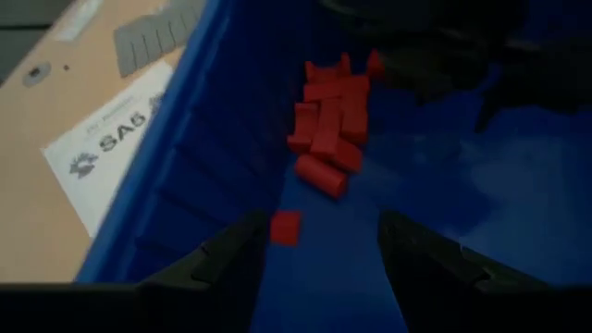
**Question:** What three-part shift, in the hand's frame, reaches the single red block in cm? No need to be exact.
**Answer:** left 3, down 13, forward 20

